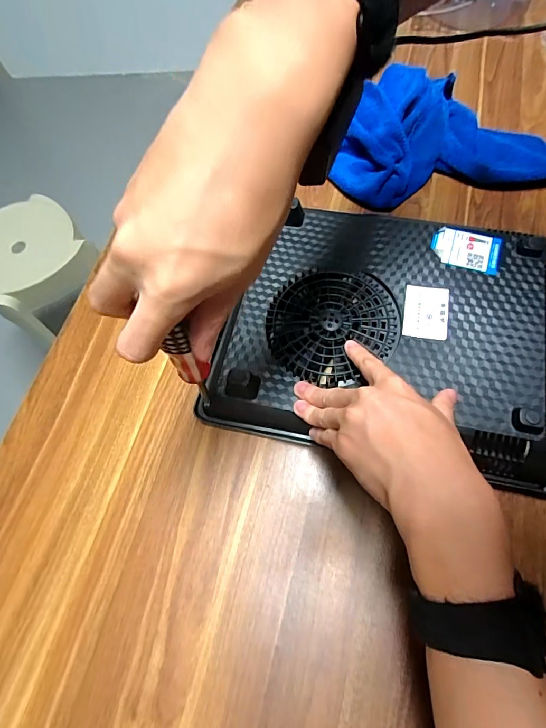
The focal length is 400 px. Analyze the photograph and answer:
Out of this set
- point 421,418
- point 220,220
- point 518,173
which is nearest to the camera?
point 220,220

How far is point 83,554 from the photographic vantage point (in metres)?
0.368

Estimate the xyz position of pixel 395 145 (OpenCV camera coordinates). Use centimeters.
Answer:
(15.6, -27.2, 49.3)

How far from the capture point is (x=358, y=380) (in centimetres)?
36.0

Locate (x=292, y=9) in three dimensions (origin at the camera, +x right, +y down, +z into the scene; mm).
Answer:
(10, -146, 168)

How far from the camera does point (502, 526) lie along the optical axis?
205 mm

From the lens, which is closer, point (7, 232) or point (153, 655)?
point (153, 655)

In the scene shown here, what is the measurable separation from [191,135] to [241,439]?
0.924 feet

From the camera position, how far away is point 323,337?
1.234ft

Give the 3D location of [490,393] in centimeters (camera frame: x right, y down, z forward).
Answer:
(19.2, 2.5, 33.8)

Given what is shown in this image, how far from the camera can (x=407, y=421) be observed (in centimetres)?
25.5

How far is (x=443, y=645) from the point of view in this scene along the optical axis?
19.5 cm

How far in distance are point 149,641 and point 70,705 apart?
0.232 feet

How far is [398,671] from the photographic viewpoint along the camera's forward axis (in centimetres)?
30.9

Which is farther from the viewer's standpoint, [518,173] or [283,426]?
[518,173]

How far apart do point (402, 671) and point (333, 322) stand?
297 mm

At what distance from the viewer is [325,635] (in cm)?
32.2

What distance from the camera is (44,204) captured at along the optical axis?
96.7cm

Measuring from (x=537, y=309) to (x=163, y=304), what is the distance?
34.9cm

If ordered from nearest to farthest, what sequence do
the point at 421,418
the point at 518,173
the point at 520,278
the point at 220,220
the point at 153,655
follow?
the point at 220,220
the point at 421,418
the point at 153,655
the point at 520,278
the point at 518,173

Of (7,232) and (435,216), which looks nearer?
(435,216)

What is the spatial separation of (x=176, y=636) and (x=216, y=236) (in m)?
0.325

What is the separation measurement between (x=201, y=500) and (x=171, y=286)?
0.254 meters
